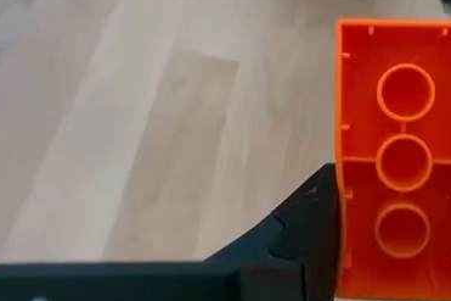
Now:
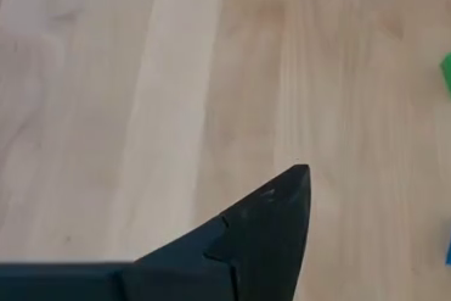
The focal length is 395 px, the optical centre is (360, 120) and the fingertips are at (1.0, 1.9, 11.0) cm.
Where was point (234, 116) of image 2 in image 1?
[163, 174]
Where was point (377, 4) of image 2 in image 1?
[330, 77]
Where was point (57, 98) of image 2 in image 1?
out of view
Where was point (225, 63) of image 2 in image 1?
[163, 117]
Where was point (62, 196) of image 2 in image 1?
out of view
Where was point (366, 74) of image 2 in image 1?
[311, 147]
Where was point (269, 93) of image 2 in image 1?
[206, 154]
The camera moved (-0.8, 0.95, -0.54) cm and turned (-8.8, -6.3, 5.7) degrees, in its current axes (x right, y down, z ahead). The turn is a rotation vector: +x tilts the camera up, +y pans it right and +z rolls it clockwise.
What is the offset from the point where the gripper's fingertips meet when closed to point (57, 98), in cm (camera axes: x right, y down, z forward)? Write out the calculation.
In image 1: out of view, so can't triangulate
Depth by eye ≈ 25.1 cm
Right of the camera ≈ -19.5 cm
Down from the camera ≈ -1.4 cm
Offset = (right, down, depth) − fingertips = (-19.5, -1.4, 25.1) − (1.0, 1.9, 11.0) = (-20.5, -3.3, 14.1) cm
Between the fingers? no
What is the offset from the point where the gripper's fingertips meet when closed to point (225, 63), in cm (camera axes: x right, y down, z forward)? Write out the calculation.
In image 1: (163, 117)
Lens distortion: small
With the camera's turn undone = (163, 117) rotated by (8.8, 6.3, -5.7) degrees = (211, 74)
Parallax in x = 211 − 225 = -14 px
Pixels from centre = 211 − 360 = -149 px
Depth = (focal length × move right − pixels from centre × move ahead) ÷ parallax = (395 × (-0.8) − (-149) × (-0.54)) ÷ (-14) = (-316 − 80.46) ÷ (-14) = -396.46 ÷ (-14) = 28.3 cm
Right of the camera = (x − centre x) × depth ÷ focal length = (225 − 360) × 28.3 ÷ 395 = -9.7 cm
Down from the camera = (y − centre y) × depth ÷ focal length = (63 − 120) × 28.3 ÷ 395 = -4.1 cm
Offset = (right, down, depth) − fingertips = (-9.7, -4.1, 28.3) − (1.0, 1.9, 11.0) = (-10.7, -6.0, 17.3) cm
Between the fingers? no
